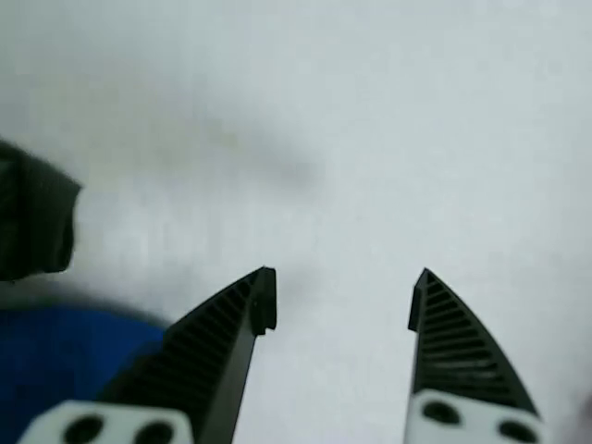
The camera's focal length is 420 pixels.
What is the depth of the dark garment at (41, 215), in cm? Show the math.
Actual size ≈ 3.9 cm
Edge pixels: (41, 159), (41, 273)
Size in pixels = 273 - 159 = 114 px
Distance from the camera = focal length × actual size / size in pixels = 420 × 3.9 / 114 = 14.4 cm
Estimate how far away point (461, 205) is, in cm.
16.2
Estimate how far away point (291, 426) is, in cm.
19.9
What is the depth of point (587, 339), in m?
0.182
